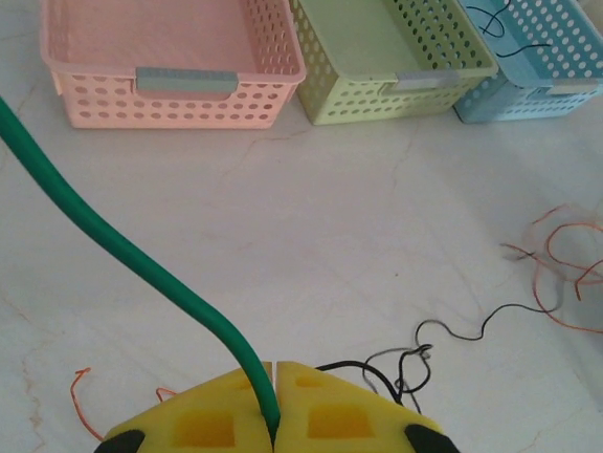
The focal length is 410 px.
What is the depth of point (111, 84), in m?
0.314
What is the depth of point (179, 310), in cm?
32.5
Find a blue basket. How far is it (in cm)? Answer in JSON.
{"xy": [545, 16], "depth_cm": 58.6}
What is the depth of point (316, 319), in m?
0.353
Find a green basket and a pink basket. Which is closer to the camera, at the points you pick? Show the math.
Green basket: pixel (392, 47), depth ≈ 53.6 cm
Pink basket: pixel (143, 52), depth ≈ 42.1 cm
Compare the depths: 42.1 < 53.6
Closer: pink basket
